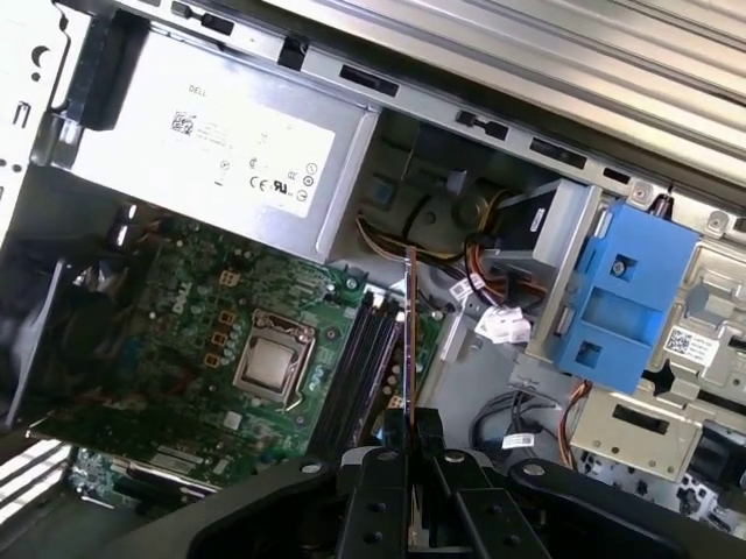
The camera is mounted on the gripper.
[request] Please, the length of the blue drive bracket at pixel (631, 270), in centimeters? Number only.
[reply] 8
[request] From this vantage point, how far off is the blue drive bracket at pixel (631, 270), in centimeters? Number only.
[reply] 21
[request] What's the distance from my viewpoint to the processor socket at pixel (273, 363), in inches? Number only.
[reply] 14
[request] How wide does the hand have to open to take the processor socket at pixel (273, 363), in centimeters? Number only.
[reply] 5
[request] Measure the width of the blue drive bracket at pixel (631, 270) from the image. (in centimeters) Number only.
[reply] 5
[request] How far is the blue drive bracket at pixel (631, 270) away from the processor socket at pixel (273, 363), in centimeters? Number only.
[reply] 26
